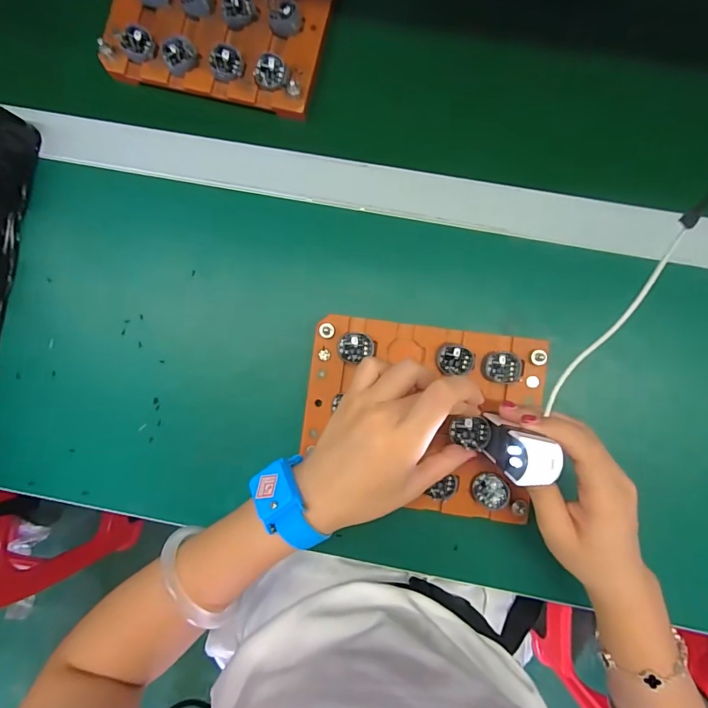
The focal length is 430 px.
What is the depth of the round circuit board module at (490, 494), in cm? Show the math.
Endpoints: (470, 491), (510, 491)
Physical size ≈ 3.2 cm
Size in pixels = 510 − 470 = 40 px
Distance from the camera = focal length × physical size / size in pixels = 430 × 3.2 / 40 = 34.4 cm
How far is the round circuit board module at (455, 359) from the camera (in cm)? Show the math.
Endpoints: (435, 359), (474, 359)
Physical size ≈ 3.1 cm
Size in pixels = 474 − 435 = 39 px
Distance from the camera = focal length × physical size / size in pixels = 430 × 3.1 / 39 = 34.2 cm
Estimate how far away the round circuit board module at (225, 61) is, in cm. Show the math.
Endpoints: (225, 44), (225, 82)
Physical size ≈ 3.3 cm
Size in pixels = 82 − 44 = 38 px
Distance from the camera = focal length × physical size / size in pixels = 430 × 3.3 / 38 = 37.3 cm
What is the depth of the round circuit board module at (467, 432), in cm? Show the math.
Endpoints: (448, 434), (491, 434)
Physical size ≈ 3.1 cm
Size in pixels = 491 − 448 = 43 px
Distance from the camera = focal length × physical size / size in pixels = 430 × 3.1 / 43 = 31.0 cm
